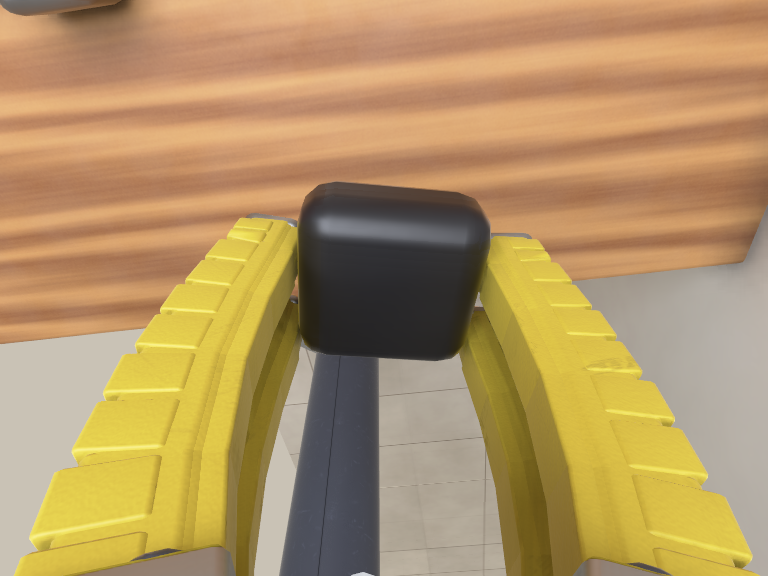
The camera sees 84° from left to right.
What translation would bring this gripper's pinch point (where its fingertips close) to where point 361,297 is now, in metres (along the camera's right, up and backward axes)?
(-0.007, -0.002, 0.023)

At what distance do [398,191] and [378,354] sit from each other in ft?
0.168

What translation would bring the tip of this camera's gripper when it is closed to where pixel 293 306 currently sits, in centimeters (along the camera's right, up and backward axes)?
(-3.2, -0.6, -0.1)

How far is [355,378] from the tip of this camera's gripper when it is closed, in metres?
0.754

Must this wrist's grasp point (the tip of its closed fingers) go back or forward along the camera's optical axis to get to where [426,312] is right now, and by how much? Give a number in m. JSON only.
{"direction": "back", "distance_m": 0.020}

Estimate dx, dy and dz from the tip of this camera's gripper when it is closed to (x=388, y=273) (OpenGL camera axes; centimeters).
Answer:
(0.1, 0.4, 2.8)

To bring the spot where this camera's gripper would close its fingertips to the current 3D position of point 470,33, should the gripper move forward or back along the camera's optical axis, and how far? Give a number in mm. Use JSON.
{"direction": "forward", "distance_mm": 146}

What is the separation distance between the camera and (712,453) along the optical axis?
0.477m

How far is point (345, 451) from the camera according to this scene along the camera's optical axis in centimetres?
73.3

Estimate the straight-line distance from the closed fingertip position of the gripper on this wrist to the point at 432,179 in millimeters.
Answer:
227

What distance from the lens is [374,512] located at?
687 millimetres

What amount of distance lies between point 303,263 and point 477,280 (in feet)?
0.165

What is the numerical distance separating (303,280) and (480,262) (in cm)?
5.1

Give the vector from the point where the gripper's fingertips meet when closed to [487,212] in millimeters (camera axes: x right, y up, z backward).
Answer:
(89, 65, -223)

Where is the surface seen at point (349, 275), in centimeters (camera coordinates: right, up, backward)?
(-1.0, 0.3, -11.9)

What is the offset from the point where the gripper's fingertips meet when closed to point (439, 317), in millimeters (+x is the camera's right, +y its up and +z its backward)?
(16, -8, 19)

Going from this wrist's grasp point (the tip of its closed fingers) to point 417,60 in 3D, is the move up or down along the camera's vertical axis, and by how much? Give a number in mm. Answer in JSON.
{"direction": "up", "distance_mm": 161}

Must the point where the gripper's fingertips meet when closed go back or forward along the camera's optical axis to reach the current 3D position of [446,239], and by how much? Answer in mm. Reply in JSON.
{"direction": "back", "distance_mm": 32}

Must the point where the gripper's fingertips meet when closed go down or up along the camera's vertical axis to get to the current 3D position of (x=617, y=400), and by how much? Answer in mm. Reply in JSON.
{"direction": "down", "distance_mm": 21}

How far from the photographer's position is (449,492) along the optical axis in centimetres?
193.6
